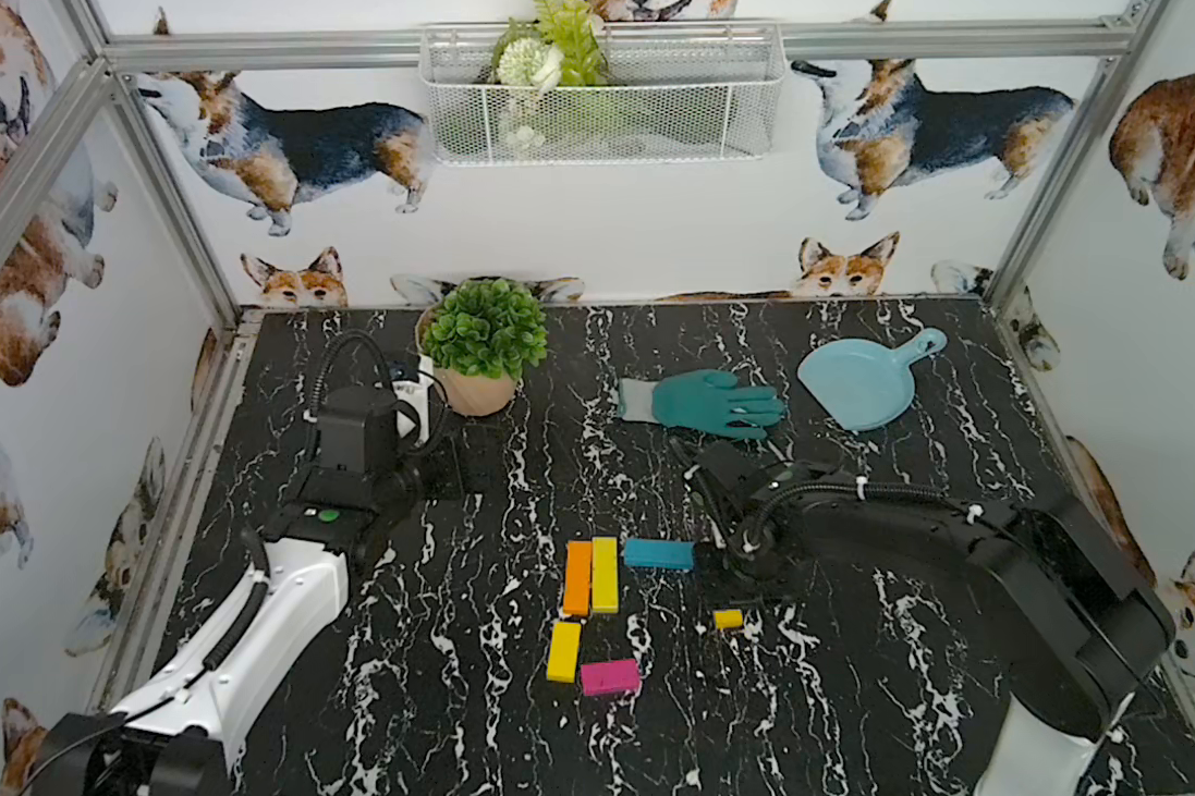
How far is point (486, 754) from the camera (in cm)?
83.2
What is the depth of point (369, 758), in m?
0.834
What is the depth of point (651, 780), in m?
0.817
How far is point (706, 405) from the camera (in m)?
1.107
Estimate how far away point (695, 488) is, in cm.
79.1
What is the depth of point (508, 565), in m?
0.967
